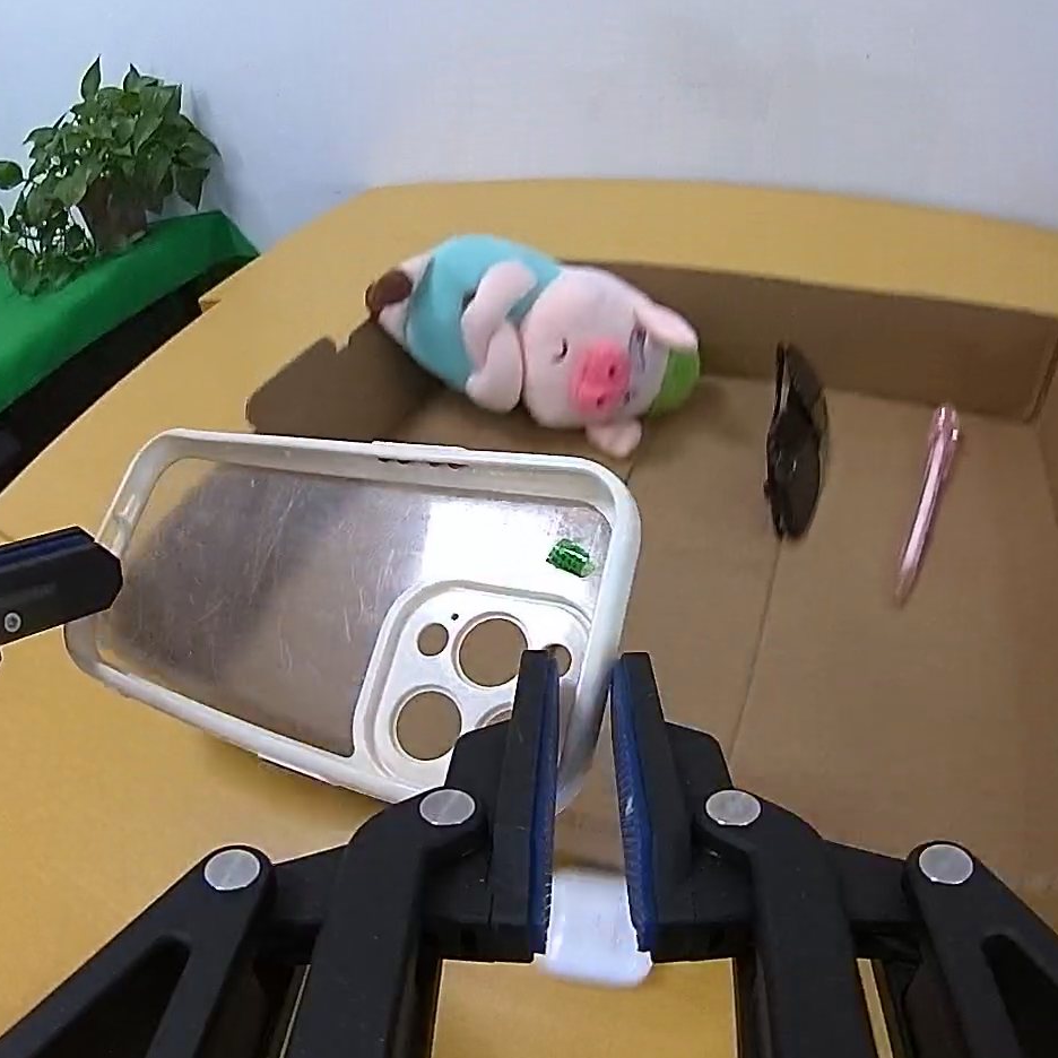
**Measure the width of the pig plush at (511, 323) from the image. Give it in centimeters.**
9.5

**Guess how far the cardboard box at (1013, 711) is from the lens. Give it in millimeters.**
254

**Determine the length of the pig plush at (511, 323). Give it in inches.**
7.7

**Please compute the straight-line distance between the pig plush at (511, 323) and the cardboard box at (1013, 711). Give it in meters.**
0.333

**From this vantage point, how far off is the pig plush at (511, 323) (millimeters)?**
392

